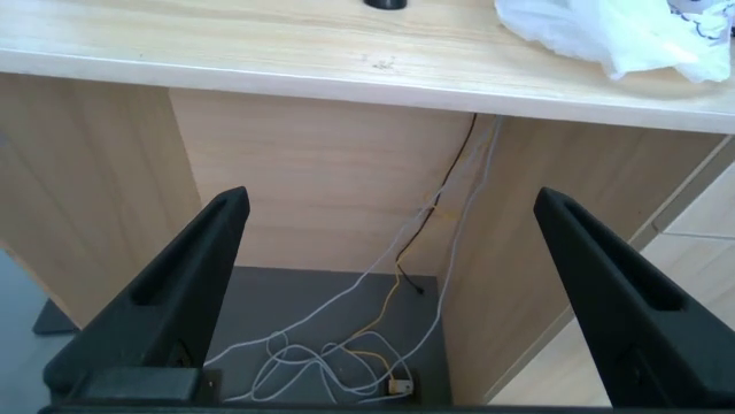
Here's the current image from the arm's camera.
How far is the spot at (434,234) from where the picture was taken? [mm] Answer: Approximately 1095mm.
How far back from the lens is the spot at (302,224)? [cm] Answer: Approximately 107.9cm.
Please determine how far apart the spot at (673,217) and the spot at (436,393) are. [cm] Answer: Approximately 80.0cm.
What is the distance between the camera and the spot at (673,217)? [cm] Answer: Approximately 41.2cm.
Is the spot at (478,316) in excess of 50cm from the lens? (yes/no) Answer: Yes.
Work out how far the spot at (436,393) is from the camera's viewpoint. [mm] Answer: Approximately 1030mm.
